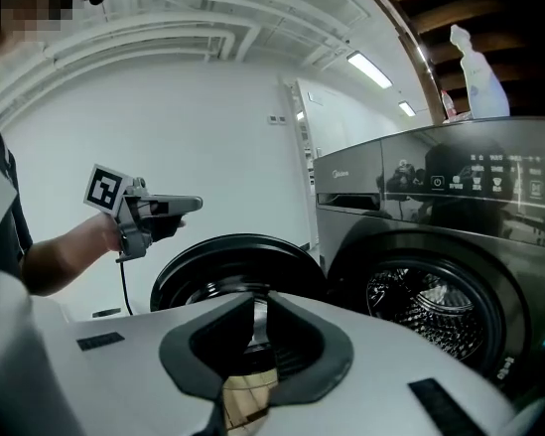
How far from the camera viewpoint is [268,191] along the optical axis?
4.753 feet

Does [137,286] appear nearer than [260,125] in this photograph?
Yes

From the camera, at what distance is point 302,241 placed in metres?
1.691

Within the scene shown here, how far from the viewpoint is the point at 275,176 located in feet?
4.810

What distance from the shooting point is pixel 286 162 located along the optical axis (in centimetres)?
150.5

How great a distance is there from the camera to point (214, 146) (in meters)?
1.173

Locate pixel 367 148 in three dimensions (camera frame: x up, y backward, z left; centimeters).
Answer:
(12.2, -23.1, -17.0)

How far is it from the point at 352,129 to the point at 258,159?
1693mm

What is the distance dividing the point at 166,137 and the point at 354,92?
9.680ft

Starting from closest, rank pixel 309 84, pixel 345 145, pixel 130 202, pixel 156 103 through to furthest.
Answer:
1. pixel 130 202
2. pixel 156 103
3. pixel 309 84
4. pixel 345 145

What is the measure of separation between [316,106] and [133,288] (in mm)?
2661

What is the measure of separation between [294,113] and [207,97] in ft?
3.020

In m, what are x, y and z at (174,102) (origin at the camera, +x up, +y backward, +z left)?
(0.999, -0.946, 0.824)

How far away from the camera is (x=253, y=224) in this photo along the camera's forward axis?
4.611 ft

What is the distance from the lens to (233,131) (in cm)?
122.7

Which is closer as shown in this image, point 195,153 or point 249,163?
point 195,153

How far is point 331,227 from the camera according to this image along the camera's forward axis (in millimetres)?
369

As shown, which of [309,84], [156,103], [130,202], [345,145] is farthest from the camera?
[345,145]

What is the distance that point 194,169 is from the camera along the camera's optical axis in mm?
1118

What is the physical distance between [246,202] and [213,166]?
0.431 metres

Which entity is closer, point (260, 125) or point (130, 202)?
point (130, 202)

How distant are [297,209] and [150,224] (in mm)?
1484

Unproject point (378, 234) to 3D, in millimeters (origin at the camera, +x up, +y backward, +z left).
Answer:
(-30, -244, -193)
